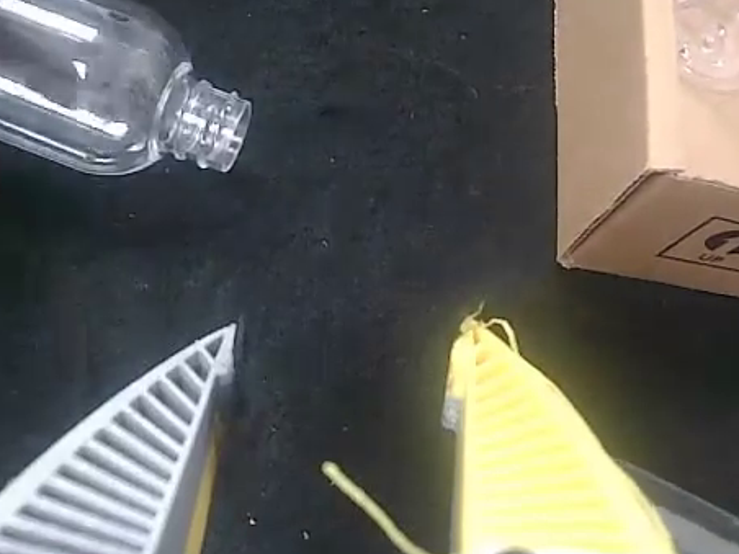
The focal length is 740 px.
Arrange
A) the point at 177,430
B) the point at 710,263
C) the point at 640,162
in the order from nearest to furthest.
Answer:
the point at 177,430
the point at 640,162
the point at 710,263

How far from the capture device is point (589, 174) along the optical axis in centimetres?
18.9

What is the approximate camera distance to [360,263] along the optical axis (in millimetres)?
197

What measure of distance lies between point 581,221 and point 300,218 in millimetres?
72

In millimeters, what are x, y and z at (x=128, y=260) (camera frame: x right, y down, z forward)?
(-61, -4, 186)

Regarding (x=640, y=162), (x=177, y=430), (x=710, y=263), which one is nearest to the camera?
(x=177, y=430)

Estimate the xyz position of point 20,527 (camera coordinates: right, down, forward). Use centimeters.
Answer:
(-4.0, 2.8, 8.4)

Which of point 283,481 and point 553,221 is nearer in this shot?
point 283,481

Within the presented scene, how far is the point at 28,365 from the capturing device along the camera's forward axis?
0.172m

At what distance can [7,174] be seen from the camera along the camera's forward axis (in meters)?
0.189

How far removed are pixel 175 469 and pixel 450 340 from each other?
10.6 centimetres

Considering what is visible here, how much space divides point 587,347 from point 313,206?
0.081 metres

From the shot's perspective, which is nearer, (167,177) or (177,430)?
(177,430)

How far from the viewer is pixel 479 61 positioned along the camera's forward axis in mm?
231

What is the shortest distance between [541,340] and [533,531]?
0.111 metres

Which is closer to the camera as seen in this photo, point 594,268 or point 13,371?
point 13,371

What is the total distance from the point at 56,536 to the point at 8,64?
4.90 inches

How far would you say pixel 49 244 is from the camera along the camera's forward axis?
0.602 ft

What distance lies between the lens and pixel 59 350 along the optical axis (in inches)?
6.86

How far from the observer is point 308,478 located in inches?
6.85

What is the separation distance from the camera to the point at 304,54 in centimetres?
22.1

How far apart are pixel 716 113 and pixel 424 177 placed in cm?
10.0

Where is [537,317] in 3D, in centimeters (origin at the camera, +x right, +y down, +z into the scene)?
(4.4, 1.1, 19.9)
